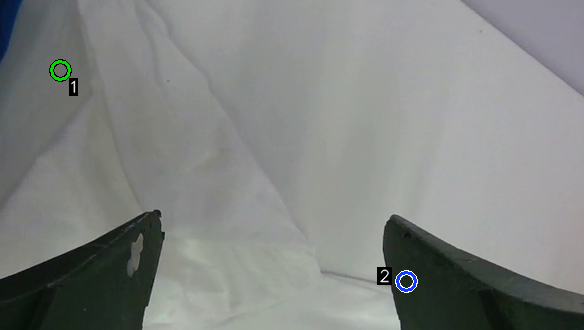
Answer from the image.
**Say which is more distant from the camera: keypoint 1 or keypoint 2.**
Keypoint 1.

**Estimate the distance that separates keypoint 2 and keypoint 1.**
16.2 cm.

